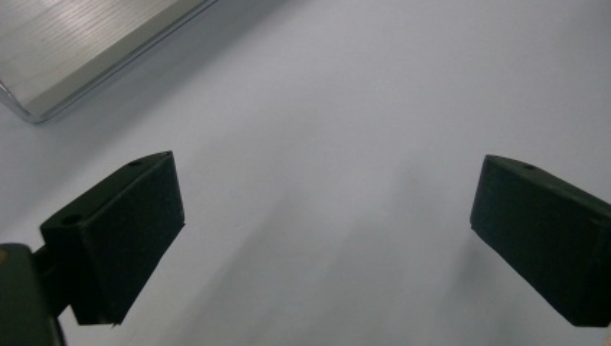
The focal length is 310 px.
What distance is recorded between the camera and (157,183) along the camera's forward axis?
7.5 centimetres

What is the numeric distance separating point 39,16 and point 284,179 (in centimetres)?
18.7

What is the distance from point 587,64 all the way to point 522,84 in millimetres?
36

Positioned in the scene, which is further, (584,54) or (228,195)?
(584,54)

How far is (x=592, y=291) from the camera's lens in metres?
0.063

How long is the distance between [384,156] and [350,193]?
0.024 meters

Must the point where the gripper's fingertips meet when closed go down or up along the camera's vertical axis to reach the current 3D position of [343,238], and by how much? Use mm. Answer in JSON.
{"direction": "down", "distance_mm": 25}

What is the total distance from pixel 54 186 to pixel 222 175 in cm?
8.4

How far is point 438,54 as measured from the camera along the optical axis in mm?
169

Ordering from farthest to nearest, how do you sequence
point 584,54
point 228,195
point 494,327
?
point 584,54, point 228,195, point 494,327

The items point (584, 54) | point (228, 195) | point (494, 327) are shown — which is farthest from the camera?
point (584, 54)

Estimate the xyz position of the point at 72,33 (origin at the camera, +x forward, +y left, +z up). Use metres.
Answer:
(0.179, 0.134, 0.080)

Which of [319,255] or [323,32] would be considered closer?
[319,255]

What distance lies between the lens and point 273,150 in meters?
0.149

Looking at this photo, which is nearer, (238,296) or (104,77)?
(238,296)

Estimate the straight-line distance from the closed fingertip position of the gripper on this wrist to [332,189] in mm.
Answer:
26

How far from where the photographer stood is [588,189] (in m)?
0.128

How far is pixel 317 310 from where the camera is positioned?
0.115 meters

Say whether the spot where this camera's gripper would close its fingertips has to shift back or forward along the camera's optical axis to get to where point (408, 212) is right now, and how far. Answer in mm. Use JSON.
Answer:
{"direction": "forward", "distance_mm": 18}

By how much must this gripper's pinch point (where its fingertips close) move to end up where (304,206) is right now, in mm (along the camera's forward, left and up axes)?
(23, 10, -12)

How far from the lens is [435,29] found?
177mm

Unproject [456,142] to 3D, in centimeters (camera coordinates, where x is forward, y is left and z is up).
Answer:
(14.3, -6.9, 1.4)

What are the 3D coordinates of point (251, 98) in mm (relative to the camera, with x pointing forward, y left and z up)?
(165, 29, 39)

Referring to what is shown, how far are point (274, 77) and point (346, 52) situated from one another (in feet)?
0.141

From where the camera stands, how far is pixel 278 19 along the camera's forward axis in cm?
19.2

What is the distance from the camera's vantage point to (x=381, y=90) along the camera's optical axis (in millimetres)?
161

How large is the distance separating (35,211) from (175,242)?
0.241 feet
